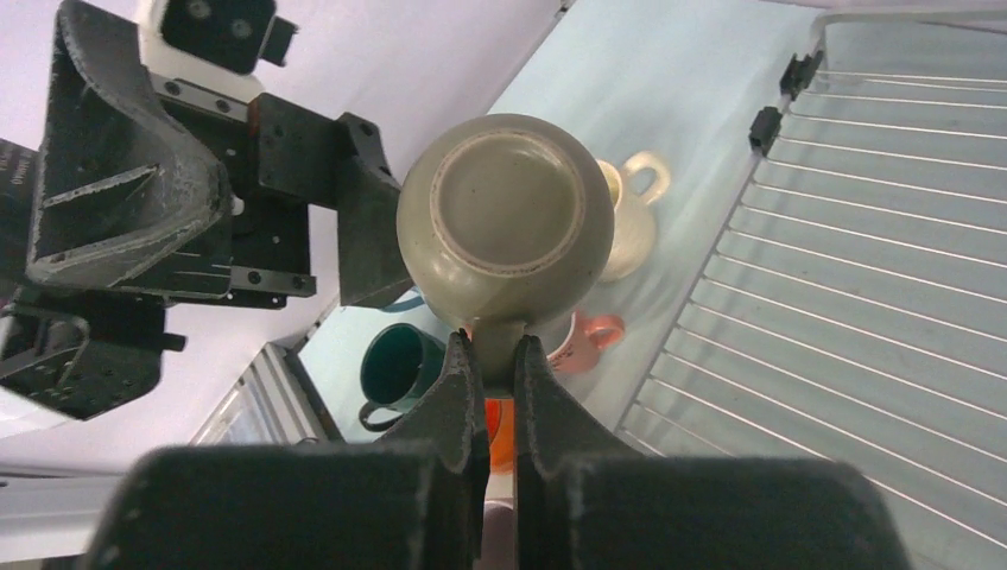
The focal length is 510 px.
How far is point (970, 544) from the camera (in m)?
0.32
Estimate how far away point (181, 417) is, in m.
0.79
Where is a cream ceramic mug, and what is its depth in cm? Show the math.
Location: (634, 238)
Edge pixels: (633, 156), (636, 269)
Size in pixels = sqrt((636 - 633)^2 + (269 - 156)^2) = 113 px
Real size ≈ 10.9 cm
Distance from the camera = focal length * real size / size in pixels = 510 * 10.9 / 113 = 49.2 cm
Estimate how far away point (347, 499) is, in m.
0.03
